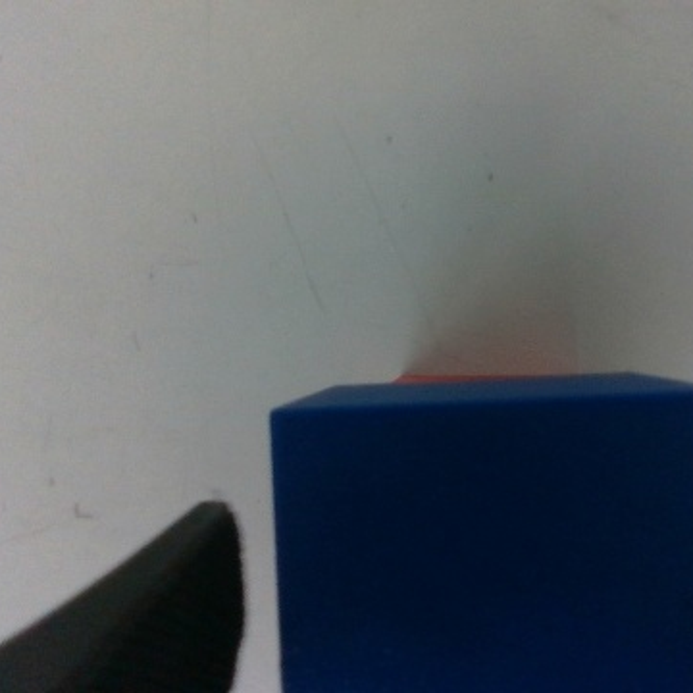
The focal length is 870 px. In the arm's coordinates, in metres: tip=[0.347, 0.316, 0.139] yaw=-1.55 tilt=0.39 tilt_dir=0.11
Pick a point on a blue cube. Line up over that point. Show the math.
Blue cube: pixel (503, 530)
Spot straight below the gripper: (492, 564)
Offset right in the image ≈ 0.002 m
Offset up in the image ≈ 0.005 m
Image right, in the arm's axes = (cos(yaw), sin(yaw)) = (cos(-1.55), sin(-1.55)) = (0.021, -1.000)
Image up, in the arm's axes = (-sin(yaw), cos(yaw)) = (1.000, 0.021)
Move = offset right × image right + offset up × image up = 0.002 × (0.021, -1.000) + 0.005 × (1.000, 0.021) = (0.005, -0.002) m
Target = tip + move = (0.347, 0.316) + (0.005, -0.002) = (0.352, 0.314) m
Length of the move = √(0.005² + (-0.002)²) = 0.005 m
Lined up before the move (within 0.02 m)? 0.005 < 0.02, so yes
